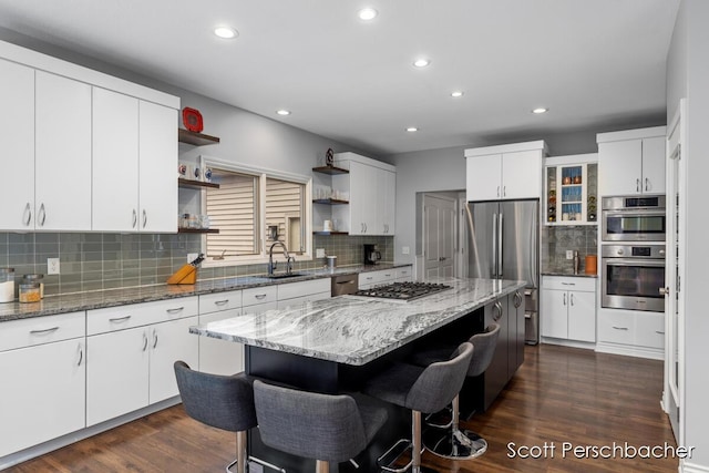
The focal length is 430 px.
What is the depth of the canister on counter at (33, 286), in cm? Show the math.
Edge pixels: (39, 273), (39, 299)
True size: about 16.8 cm
Size in the image = 299 - 273 = 26 px
Depth = focal length * true size / size in the image = 430 * 16.8 / 26 = 277.8 cm
